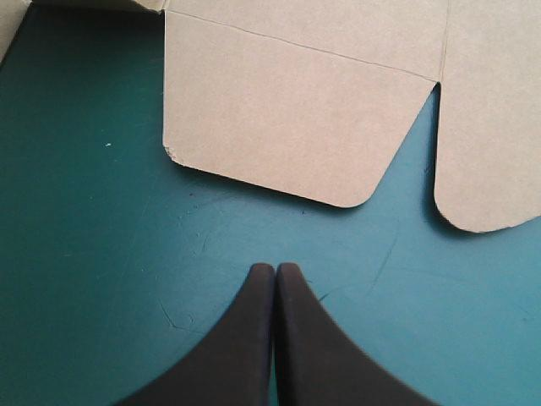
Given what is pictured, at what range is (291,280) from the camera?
105mm

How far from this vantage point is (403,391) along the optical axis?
6.4cm

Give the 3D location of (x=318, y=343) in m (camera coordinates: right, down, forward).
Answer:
(0.009, 0.030, 0.079)

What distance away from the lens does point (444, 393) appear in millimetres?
154

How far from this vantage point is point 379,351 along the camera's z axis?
15.9 cm

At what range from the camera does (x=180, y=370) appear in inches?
2.71

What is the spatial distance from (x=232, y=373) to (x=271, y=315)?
2.9 cm

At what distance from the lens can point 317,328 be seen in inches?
3.31

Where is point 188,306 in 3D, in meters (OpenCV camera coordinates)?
(-0.032, 0.049, 0.166)

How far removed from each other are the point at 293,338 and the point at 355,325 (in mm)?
90

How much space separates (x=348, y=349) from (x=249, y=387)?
0.022m

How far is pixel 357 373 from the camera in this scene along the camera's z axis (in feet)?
0.225

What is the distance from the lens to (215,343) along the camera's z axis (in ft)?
0.256

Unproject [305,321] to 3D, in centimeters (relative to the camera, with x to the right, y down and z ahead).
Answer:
(0.7, 2.9, 8.6)

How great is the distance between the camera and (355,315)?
163 millimetres
